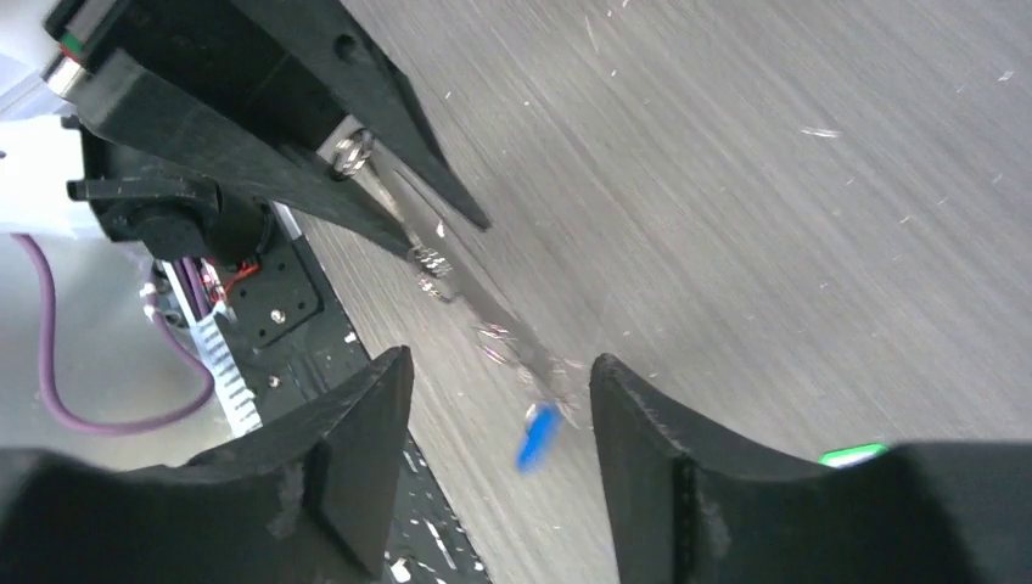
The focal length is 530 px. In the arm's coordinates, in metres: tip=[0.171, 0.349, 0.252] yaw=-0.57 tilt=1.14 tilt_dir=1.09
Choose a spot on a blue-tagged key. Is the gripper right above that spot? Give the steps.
Blue-tagged key: at (547, 416)
Where the gripper would land: (570, 405)
Error right in the picture ≈ -0.016 m
Error up in the picture ≈ -0.008 m
Picture right, in the arm's axes = (cos(yaw), sin(yaw)) = (cos(-0.57), sin(-0.57)) = (0.842, -0.540)
Picture up, in the arm's axes = (-sin(yaw), cos(yaw)) = (0.540, 0.842)
Move = error right · picture right + error up · picture up = -0.016 · (0.842, -0.540) + (-0.008) · (0.540, 0.842) = (-0.018, 0.002) m
Target = tip + move = (0.171, 0.349) + (-0.018, 0.002) = (0.153, 0.351) m
Distance to move = √((-0.018)² + 0.002²) = 0.018 m
Lined up (within 0.02 m)? 0.018 < 0.02, so yes
